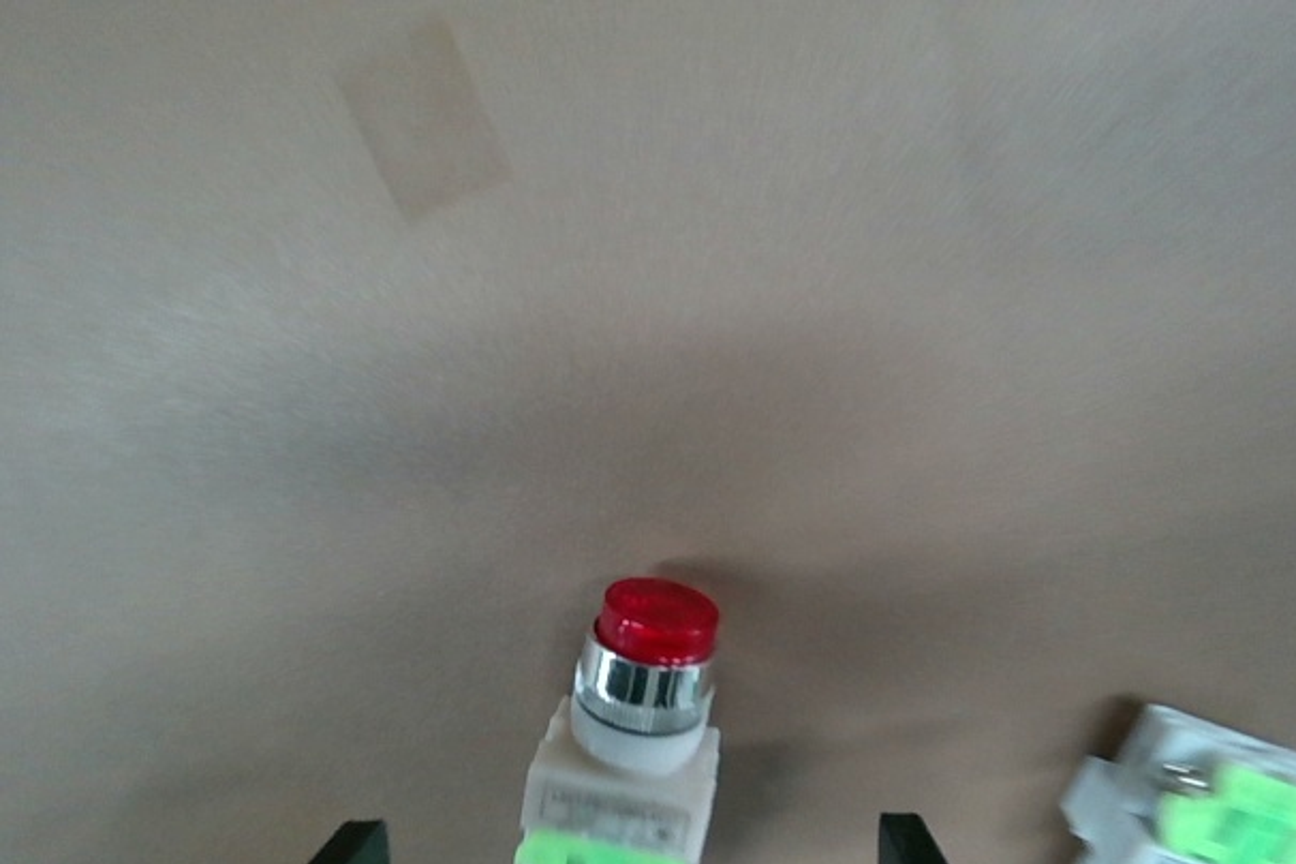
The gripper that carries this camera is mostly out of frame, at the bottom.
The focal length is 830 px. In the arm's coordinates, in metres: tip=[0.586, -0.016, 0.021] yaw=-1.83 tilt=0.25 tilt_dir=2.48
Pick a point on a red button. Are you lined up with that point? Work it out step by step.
Red button: pixel (631, 775)
Going straight down, the gripper lands at: (639, 832)
Error right in the image ≈ -0.002 m
Error up in the image ≈ 0.012 m
Image right, in the arm's axes = (cos(yaw), sin(yaw)) = (cos(-1.83), sin(-1.83)) = (-0.256, -0.967)
Image up, in the arm's axes = (-sin(yaw), cos(yaw)) = (0.967, -0.256)
Move = error right · image right + error up · image up = -0.002 · (-0.256, -0.967) + 0.012 · (0.967, -0.256) = (0.012, -0.001) m
New position = tip + move = (0.586, -0.016) + (0.012, -0.001) = (0.598, -0.017) m
Length of the move = √(0.012² + (-0.001)²) = 0.012 m
Lined up (within 0.02 m)? 0.012 < 0.02, so yes
